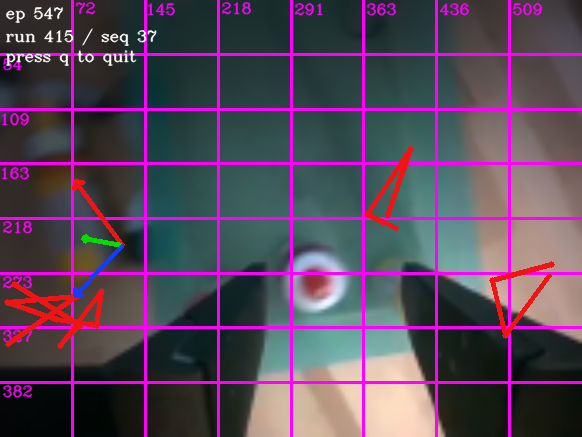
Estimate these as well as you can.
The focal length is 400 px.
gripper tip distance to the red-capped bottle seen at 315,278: 7.4cm
